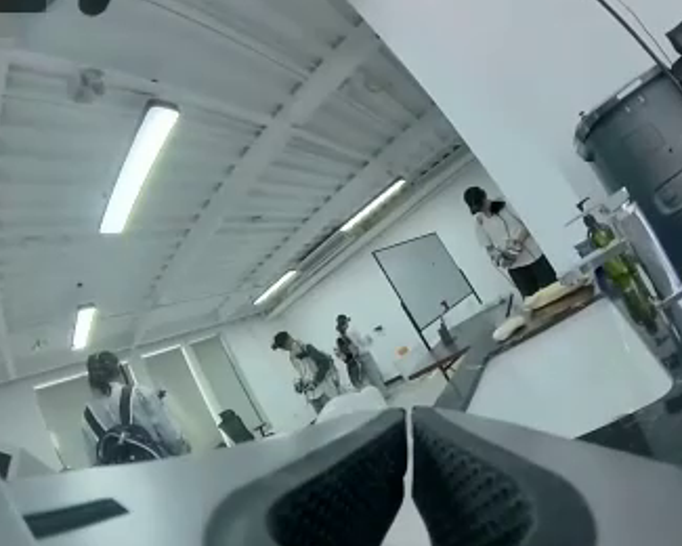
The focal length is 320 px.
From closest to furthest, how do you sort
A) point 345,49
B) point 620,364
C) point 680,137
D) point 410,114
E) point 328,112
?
1. point 620,364
2. point 680,137
3. point 345,49
4. point 328,112
5. point 410,114

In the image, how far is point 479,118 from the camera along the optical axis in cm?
123.5

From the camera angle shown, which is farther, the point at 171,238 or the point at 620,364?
the point at 171,238

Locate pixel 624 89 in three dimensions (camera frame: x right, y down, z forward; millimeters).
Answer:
(1140, -772, 863)

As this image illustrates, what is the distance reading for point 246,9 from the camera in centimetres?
157.3

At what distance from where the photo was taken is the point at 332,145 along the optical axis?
322.8cm

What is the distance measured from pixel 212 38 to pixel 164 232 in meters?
2.20

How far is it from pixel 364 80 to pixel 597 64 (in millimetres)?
1946

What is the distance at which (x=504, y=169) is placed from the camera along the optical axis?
121.1cm

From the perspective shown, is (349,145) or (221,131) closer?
(221,131)

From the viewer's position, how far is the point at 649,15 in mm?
922

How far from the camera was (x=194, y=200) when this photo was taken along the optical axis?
310.0cm

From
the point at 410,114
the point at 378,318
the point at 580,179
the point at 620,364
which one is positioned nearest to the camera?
the point at 620,364

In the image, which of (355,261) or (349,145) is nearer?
(349,145)

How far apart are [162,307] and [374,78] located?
13.627 ft

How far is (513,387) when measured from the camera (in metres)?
0.47

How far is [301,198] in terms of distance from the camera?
408.0 centimetres

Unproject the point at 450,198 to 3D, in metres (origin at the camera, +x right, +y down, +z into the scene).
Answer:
(1.568, -1.092, 4.345)

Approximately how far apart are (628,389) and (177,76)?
2.51 metres

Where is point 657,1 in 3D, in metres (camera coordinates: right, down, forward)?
(1.716, -1.579, 0.862)

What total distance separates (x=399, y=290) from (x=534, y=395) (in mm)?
2572

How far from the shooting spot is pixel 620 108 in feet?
2.99

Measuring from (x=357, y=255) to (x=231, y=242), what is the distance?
1.76 m
